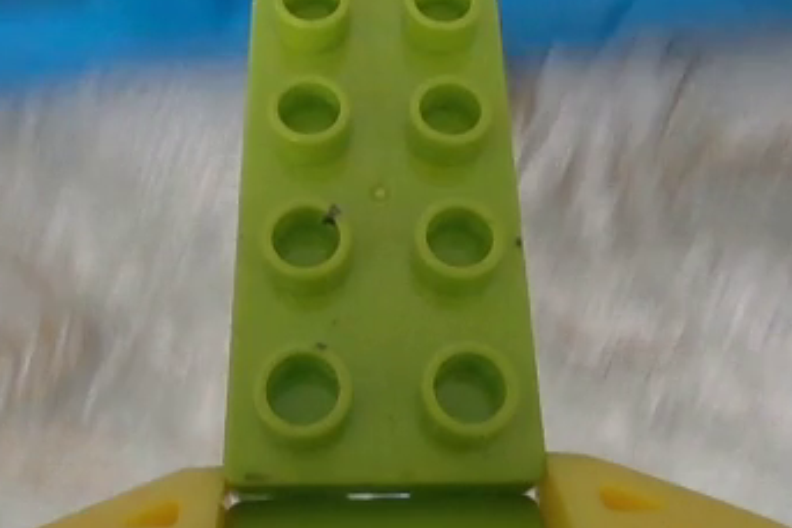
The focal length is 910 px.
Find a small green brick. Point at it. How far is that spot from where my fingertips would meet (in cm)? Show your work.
Where the fingertips would meet: at (386, 510), depth ≈ 9.3 cm
Small green brick: at (380, 362), depth ≈ 8.6 cm
Ahead = object depth - fingertip depth = 8.6 - 9.3 = -0.7 cm
Right of the fingertips ≈ -0.1 cm
Down from the fingertips ≈ -1.7 cm
Distance = sqrt(ahead^2 + right^2 + down^2) = sqrt((-0.7)^2 + (-0.1)^2 + (-1.7)^2) = 1.8 cm
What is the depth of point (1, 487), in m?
0.271
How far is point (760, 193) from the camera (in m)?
0.256
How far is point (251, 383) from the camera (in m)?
0.085
